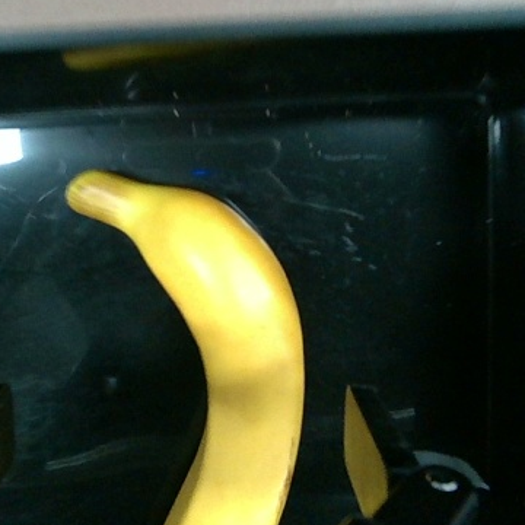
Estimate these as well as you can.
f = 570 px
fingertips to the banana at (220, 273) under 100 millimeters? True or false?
true
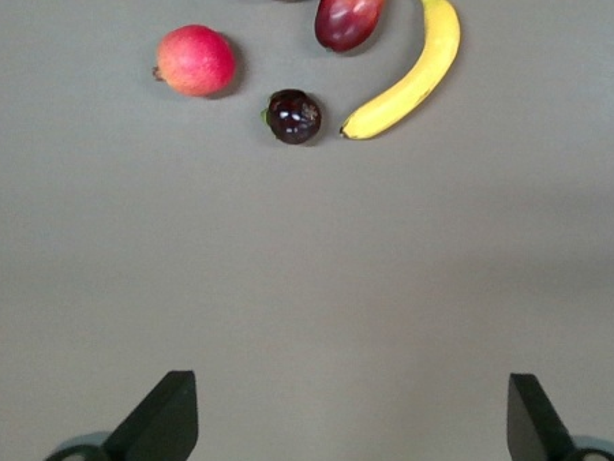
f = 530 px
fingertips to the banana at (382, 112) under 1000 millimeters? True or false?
true
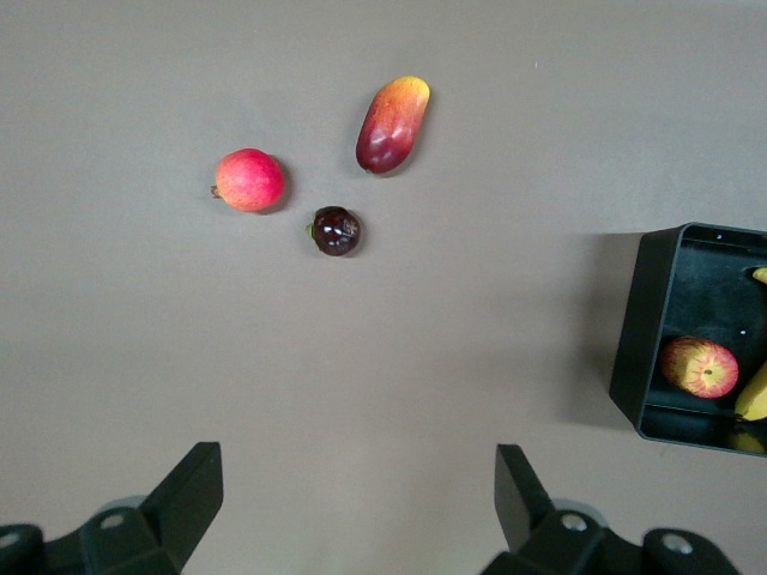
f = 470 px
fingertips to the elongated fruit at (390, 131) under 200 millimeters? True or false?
false
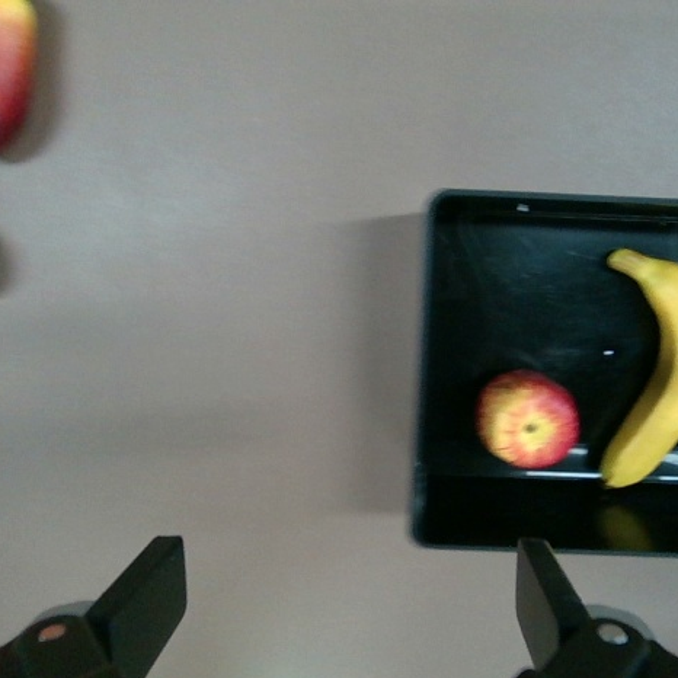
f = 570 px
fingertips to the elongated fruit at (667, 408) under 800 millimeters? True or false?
true
